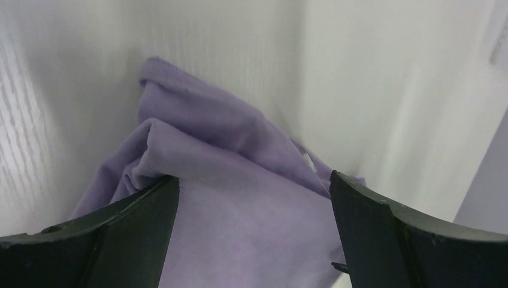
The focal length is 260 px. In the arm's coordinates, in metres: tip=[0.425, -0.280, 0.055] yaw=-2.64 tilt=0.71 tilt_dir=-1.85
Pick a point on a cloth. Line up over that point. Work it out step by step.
Cloth: pixel (254, 240)
Where the gripper would land: (240, 165)
Offset right in the picture ≈ 0.014 m
Offset up in the picture ≈ -0.074 m
Picture right, in the arm's axes = (cos(yaw), sin(yaw)) = (cos(-2.64), sin(-2.64)) = (-0.877, -0.481)
Picture up, in the arm's axes = (-sin(yaw), cos(yaw)) = (0.481, -0.877)
Move = offset right * picture right + offset up * picture up = 0.014 * (-0.877, -0.481) + (-0.074) * (0.481, -0.877) = (-0.048, 0.058) m
Target = tip + move = (0.425, -0.280) + (-0.048, 0.058) = (0.377, -0.222) m
Length of the move = sqrt((-0.048)^2 + 0.058^2) = 0.075 m
Lined up before moving (within 0.02 m)? 0.075 >= 0.02, so no
